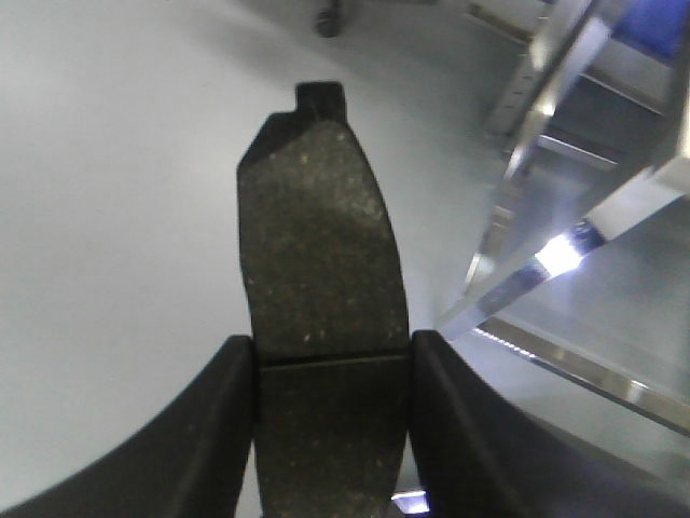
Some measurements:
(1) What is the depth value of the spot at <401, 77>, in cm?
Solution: ~134.8 centimeters.
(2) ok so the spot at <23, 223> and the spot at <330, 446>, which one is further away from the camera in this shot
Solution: The spot at <23, 223>.
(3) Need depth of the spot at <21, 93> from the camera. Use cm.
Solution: ~118.6 centimeters.
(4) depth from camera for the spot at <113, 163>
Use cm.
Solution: ~112.2 centimeters.
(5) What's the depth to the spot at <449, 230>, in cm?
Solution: ~118.7 centimeters.
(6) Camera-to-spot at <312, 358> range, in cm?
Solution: ~11.9 centimeters.
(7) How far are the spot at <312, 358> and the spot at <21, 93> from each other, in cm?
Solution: ~131.2 centimeters.
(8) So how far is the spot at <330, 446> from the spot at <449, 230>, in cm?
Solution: ~109.8 centimeters.
